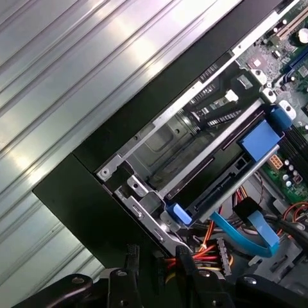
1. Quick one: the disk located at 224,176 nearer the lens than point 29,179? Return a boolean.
True
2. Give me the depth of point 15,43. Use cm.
It's 32.0 cm away.
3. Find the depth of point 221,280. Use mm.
Point 221,280 sits about 107 mm away.
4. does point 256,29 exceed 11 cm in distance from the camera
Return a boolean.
True
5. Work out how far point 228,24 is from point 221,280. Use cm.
About 15.9 cm.
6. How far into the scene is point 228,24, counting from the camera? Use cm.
Looks like 17.5 cm.
